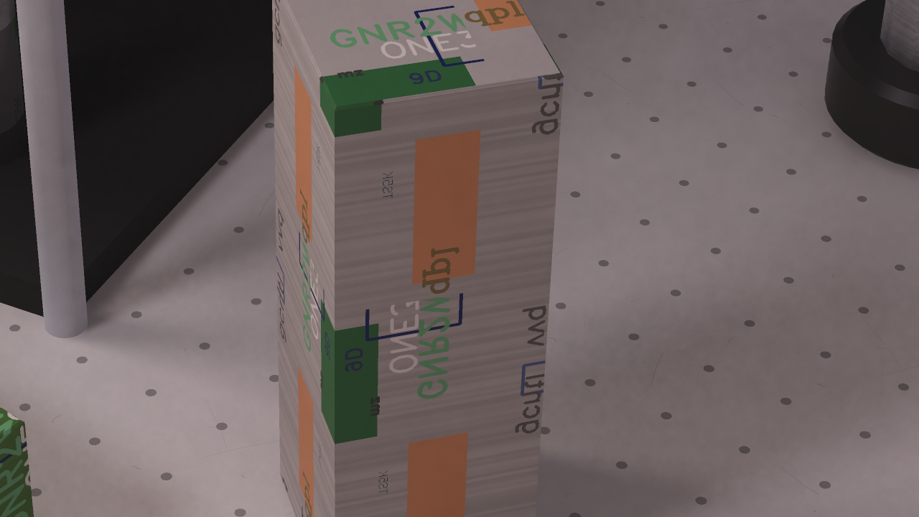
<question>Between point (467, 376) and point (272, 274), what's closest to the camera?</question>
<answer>Point (467, 376)</answer>
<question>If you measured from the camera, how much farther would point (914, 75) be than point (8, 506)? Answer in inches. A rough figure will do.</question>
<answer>8 inches</answer>
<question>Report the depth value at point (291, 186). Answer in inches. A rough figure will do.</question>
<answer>32 inches</answer>
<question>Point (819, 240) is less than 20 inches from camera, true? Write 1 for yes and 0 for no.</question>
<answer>0</answer>
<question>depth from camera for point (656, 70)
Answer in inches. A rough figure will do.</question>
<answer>44 inches</answer>
